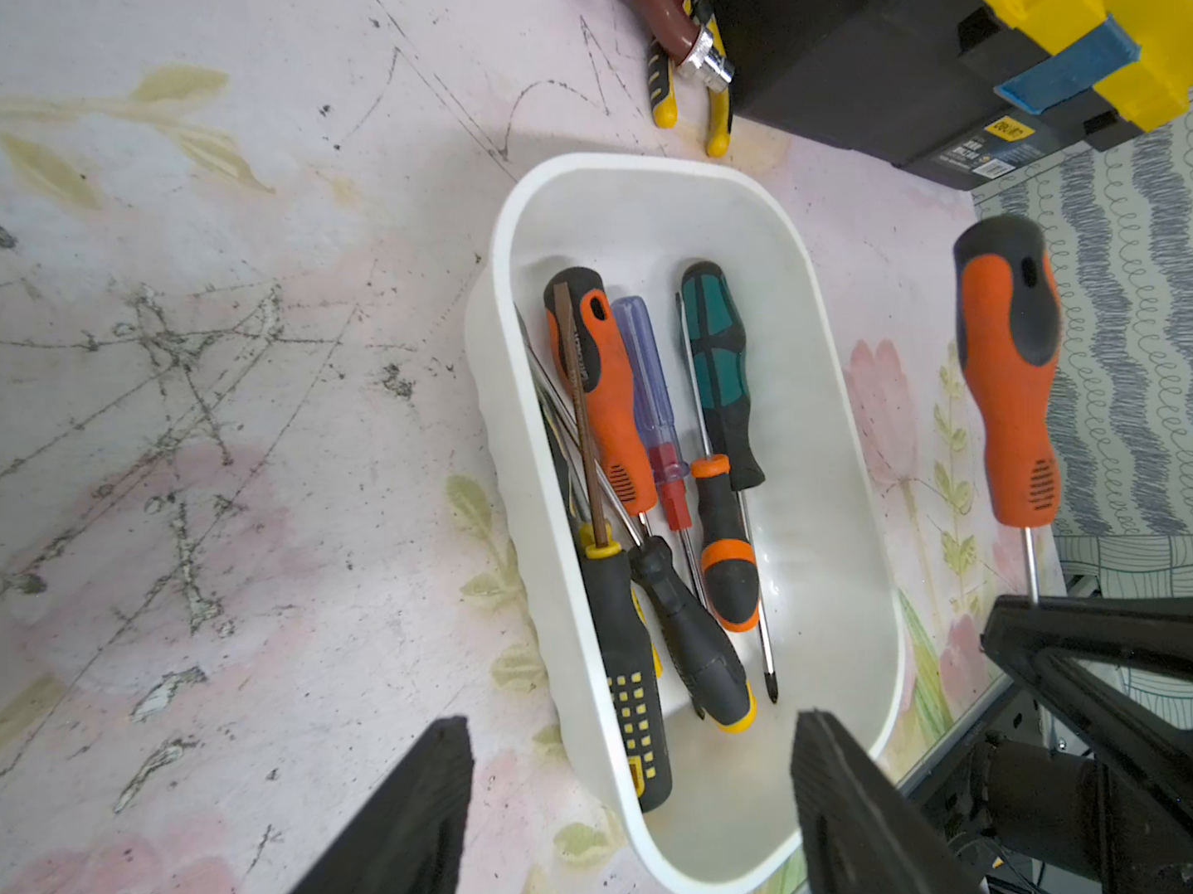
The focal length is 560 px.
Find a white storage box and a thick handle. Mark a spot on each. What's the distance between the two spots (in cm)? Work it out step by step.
White storage box: at (618, 214), depth ≈ 24.3 cm
Thick handle: at (701, 649), depth ≈ 23.8 cm
Difference across the image ≈ 17.9 cm
Depth difference = 24.3 - 23.8 = 0.5 cm
Distance = sqrt(difference across the image^2 + depth difference^2) = sqrt(17.9^2 + 0.5^2) = 17.9 cm
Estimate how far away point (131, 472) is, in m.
0.165
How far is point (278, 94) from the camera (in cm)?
20.4
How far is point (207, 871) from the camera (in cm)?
16.2
